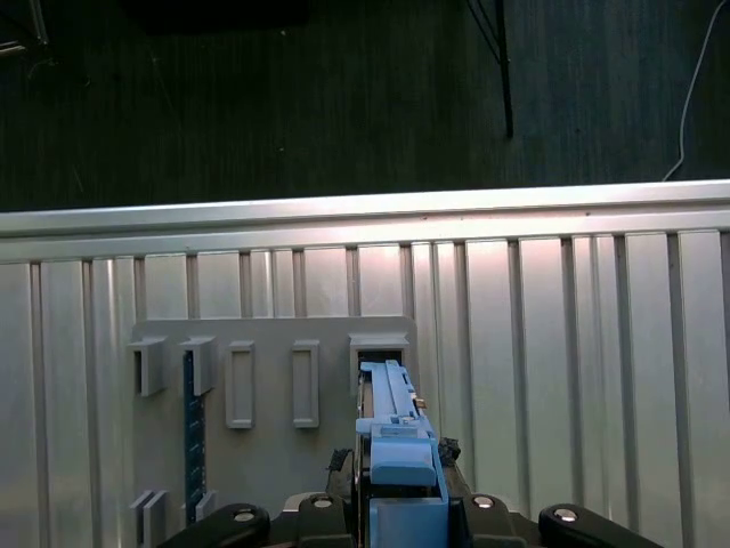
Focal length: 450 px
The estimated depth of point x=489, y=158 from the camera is 115.6 cm.
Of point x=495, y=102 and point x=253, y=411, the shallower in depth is point x=253, y=411.
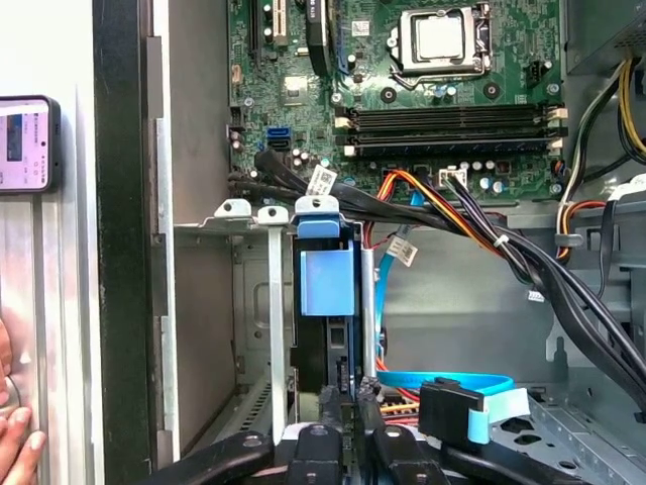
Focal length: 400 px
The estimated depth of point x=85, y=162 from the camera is 33.1 cm.
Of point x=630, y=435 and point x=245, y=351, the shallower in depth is point x=630, y=435.
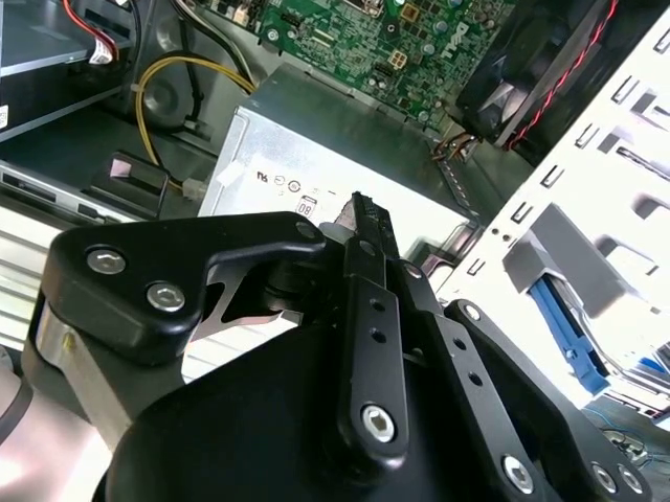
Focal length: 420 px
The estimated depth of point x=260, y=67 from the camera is 32.6 cm.
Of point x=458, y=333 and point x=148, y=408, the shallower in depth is point x=148, y=408.
